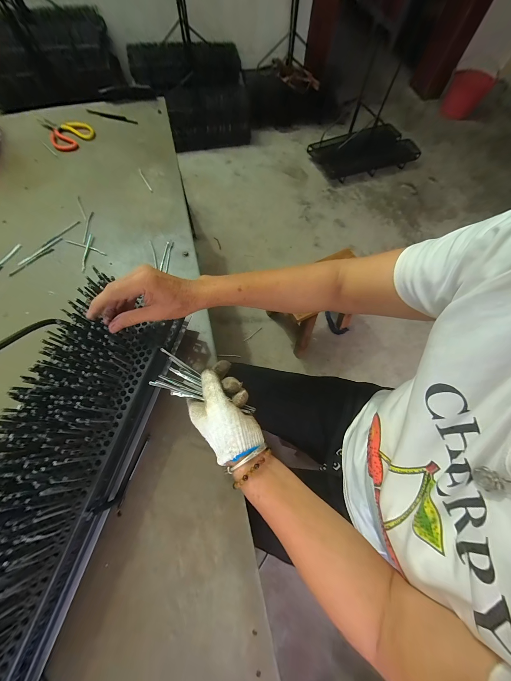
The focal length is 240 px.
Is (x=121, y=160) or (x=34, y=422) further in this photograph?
(x=121, y=160)

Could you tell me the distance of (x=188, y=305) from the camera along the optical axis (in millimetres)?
317

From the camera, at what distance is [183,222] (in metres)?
0.58

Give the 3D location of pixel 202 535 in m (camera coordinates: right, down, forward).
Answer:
(-0.076, 0.284, 0.342)

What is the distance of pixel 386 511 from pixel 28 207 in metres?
0.94

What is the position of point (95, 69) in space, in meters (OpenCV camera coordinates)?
(-0.802, -1.359, 1.183)

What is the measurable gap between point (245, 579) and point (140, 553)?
0.504 feet

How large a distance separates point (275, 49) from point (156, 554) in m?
2.56

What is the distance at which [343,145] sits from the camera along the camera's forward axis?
4.795 ft

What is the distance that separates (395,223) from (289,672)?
1.93 meters

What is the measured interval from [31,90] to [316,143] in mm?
1597

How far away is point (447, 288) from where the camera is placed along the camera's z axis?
22.5 cm

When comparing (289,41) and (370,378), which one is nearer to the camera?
(370,378)

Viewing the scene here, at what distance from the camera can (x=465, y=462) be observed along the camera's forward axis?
7.54 inches

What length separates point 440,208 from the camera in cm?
139.3

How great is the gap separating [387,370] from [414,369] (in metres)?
0.11

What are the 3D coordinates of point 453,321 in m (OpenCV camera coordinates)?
(0.176, -0.017, 0.210)

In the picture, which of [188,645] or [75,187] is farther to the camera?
[75,187]

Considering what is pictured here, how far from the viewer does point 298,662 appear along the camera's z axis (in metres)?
0.67

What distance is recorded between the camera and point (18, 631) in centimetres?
24.6

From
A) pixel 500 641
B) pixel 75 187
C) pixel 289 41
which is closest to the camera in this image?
pixel 500 641

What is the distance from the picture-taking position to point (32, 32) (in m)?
1.06

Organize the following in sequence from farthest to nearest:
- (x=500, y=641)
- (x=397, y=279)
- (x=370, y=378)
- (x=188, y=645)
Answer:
1. (x=370, y=378)
2. (x=188, y=645)
3. (x=397, y=279)
4. (x=500, y=641)
